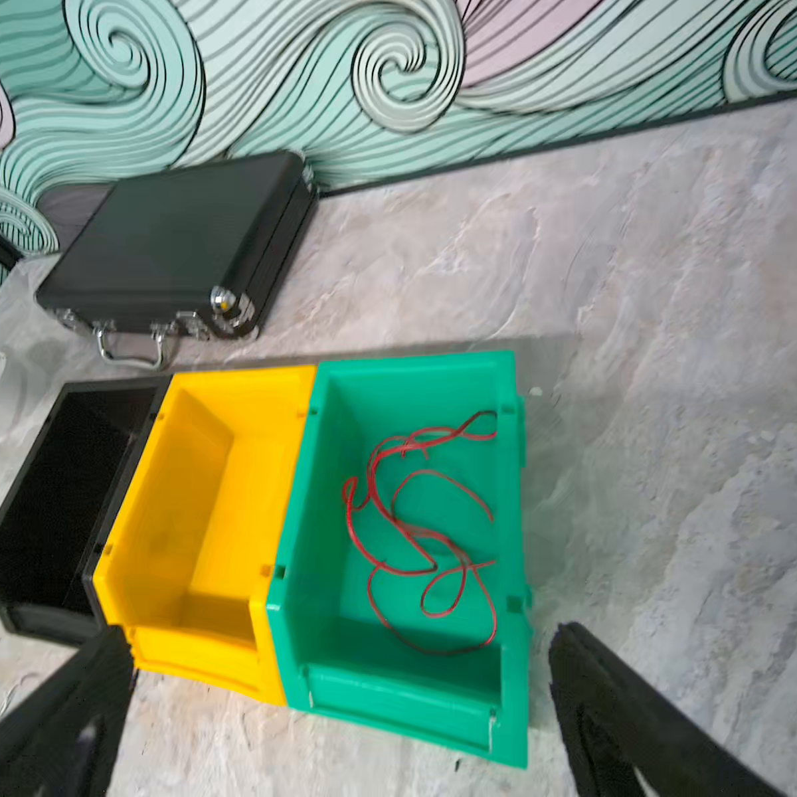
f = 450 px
Find the depth of the black case located at (x=175, y=261).
[a] 17.5 in [b] 76.1 in [c] 8.4 in [d] 36.5 in
=> a
the green bin located at (x=454, y=701) how wide
[a] 9.8 in [b] 4.6 in
=> b
